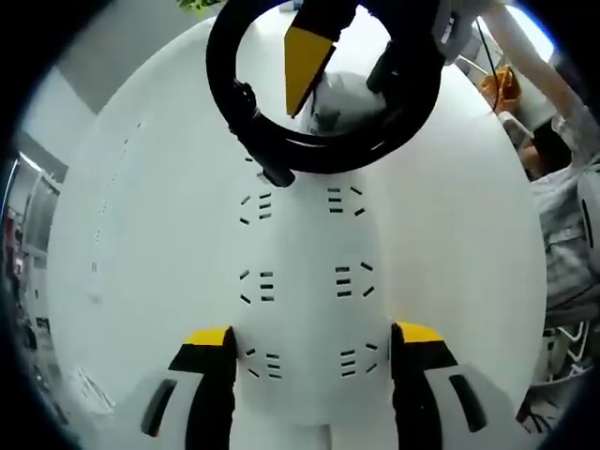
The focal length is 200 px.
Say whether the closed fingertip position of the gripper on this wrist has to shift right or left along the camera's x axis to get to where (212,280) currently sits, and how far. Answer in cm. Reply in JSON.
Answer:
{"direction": "left", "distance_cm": 6.6}

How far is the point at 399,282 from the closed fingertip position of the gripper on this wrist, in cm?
6.8

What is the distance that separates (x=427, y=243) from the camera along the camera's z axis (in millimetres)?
131

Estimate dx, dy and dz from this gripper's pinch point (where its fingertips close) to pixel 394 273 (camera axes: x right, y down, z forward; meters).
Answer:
(0.062, -0.024, 0.003)

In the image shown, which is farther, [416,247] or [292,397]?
[416,247]

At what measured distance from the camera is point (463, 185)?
142 mm

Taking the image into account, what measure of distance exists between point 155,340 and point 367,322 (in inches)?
7.01

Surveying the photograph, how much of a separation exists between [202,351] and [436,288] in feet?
0.511

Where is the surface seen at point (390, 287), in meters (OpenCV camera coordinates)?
(0.056, 0.036, 0.125)

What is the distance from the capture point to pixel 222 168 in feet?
0.503

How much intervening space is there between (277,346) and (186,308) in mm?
82

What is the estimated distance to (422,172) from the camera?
14.6cm

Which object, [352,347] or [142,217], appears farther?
[142,217]

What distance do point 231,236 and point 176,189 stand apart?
8.6 centimetres

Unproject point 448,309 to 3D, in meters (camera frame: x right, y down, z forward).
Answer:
(0.108, 0.057, 0.117)

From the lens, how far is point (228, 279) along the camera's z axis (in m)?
0.121

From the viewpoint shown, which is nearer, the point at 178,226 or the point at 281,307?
the point at 281,307

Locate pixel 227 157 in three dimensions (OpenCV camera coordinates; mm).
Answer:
(-73, -70, 156)

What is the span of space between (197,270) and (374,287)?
0.125 metres

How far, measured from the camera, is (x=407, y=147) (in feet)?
0.501

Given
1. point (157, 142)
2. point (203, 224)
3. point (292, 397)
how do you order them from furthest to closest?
point (157, 142) > point (203, 224) > point (292, 397)

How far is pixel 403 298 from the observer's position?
0.402ft

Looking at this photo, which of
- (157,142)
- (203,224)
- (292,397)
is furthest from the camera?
(157,142)

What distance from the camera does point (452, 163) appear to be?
148 mm

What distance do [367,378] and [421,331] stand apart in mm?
41

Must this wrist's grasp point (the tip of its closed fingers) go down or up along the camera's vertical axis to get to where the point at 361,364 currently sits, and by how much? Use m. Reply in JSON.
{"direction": "down", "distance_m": 0.023}

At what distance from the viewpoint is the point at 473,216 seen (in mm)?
134
